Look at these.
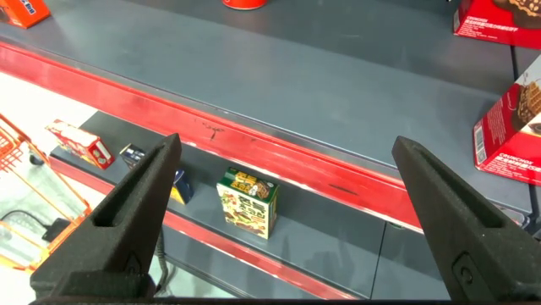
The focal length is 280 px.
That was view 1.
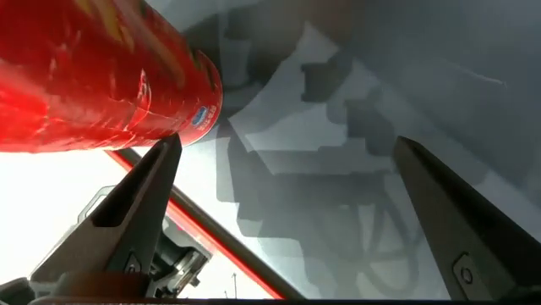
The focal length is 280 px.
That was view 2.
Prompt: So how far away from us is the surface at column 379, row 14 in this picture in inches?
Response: 7.9 inches

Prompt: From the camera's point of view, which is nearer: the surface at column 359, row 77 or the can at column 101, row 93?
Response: the can at column 101, row 93

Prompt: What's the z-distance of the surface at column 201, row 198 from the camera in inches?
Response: 7.5 inches

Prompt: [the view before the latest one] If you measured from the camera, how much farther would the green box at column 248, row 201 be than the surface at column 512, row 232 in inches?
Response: 17.5 inches

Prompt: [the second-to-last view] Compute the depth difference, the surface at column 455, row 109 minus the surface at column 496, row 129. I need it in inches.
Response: 2.2 inches

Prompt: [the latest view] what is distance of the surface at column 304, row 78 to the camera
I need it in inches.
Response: 7.8 inches

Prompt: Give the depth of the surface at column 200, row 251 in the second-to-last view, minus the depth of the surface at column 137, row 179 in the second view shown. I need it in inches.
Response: 36.8 inches

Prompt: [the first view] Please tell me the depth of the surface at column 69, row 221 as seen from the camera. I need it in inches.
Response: 48.4 inches

